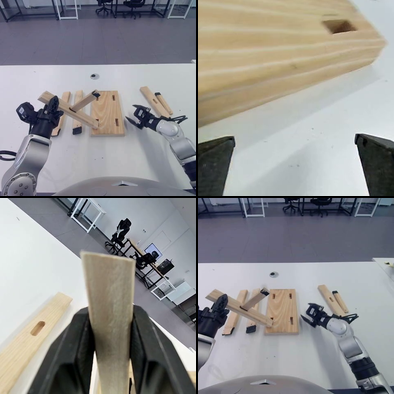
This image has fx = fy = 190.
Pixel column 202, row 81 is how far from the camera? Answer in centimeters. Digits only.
8.1

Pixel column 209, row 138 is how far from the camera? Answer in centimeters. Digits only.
10.2

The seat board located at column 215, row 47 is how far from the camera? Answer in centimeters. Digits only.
9.5

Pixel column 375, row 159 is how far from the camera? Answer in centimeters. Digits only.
7.9

